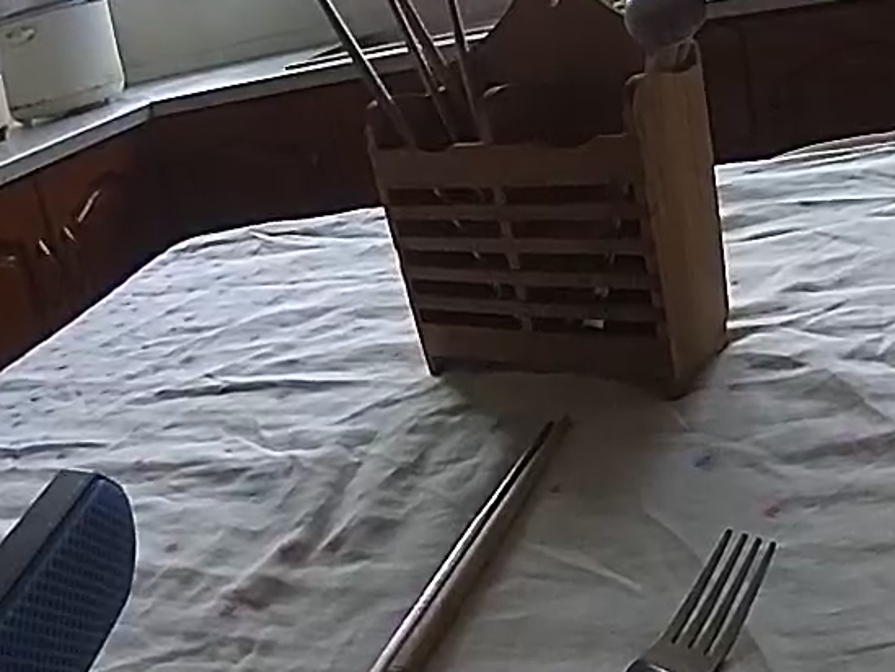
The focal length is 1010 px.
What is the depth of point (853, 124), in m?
1.526
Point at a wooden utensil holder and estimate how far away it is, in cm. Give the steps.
Position in the image: (537, 255)
Opposite edges: (402, 276), (717, 214)
Size in the image = √((717 − 402)² + (276 − 214)²) = 321 px
Physical size ≈ 15.5 cm
Distance = focal length × physical size / size in the image = 1010 × 15.5 / 321 = 48.8 cm
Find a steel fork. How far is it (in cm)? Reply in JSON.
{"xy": [700, 632], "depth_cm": 27.2}
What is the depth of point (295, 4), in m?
2.247
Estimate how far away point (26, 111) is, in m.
1.802
